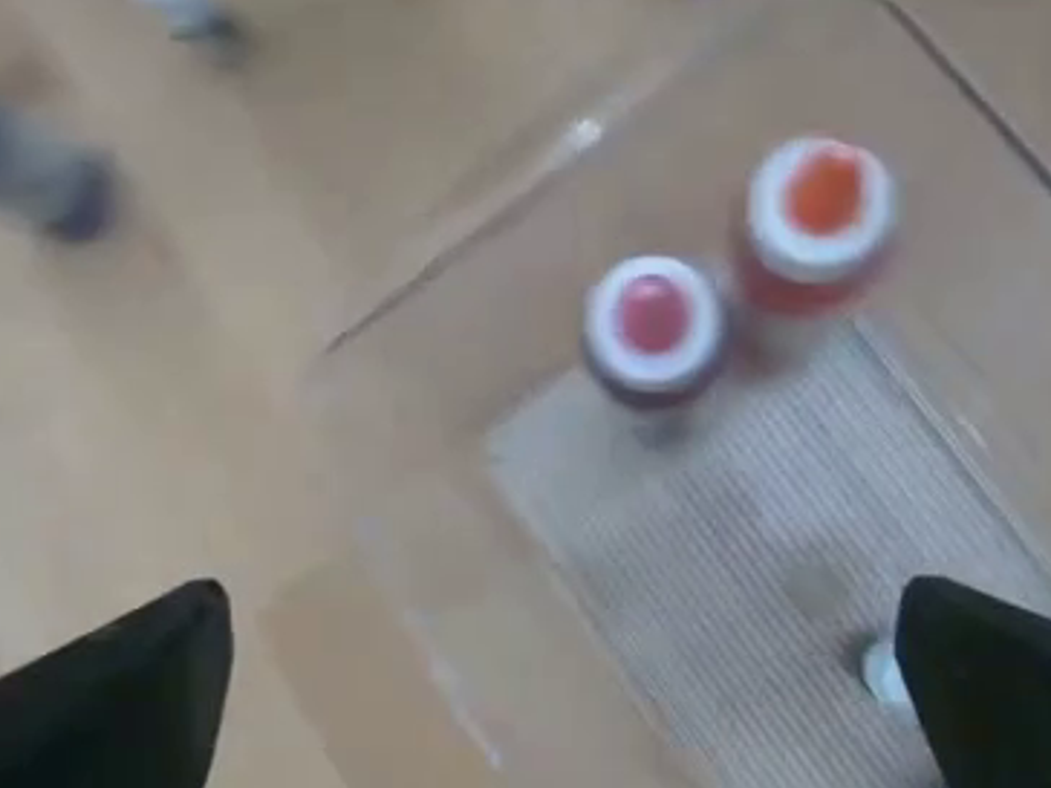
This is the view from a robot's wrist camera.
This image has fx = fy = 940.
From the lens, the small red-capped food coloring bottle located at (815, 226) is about one hundred eighty-nine millimetres away.
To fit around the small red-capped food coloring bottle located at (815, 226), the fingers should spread thirty-one millimetres.
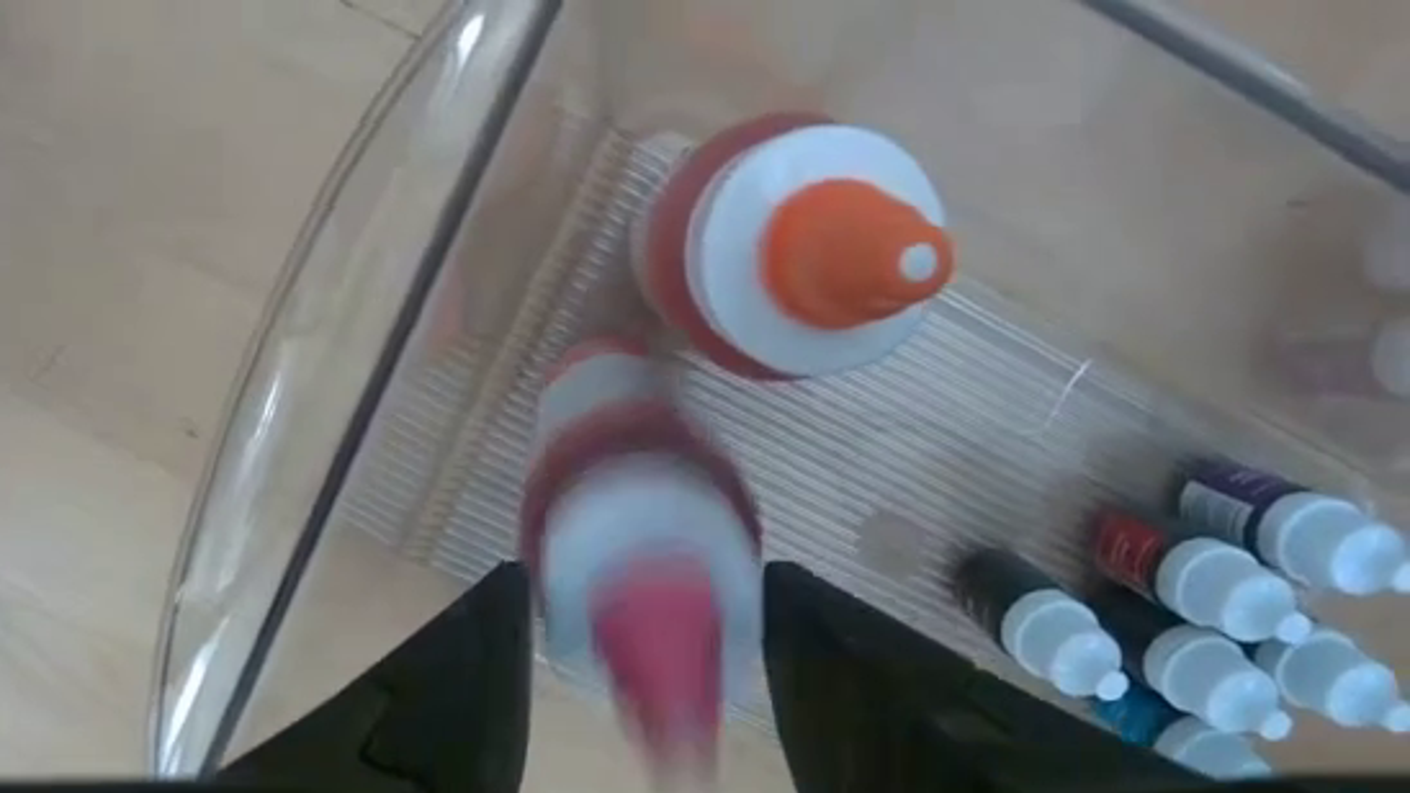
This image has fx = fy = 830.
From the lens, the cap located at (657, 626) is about ninety-two millimetres away.
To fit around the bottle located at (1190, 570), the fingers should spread seventeen millimetres.
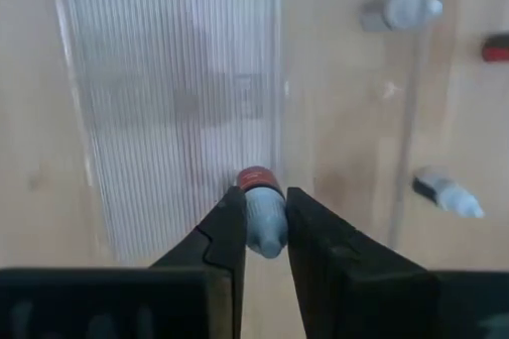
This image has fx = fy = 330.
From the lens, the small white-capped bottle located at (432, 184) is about two hundred thirty-five millimetres away.
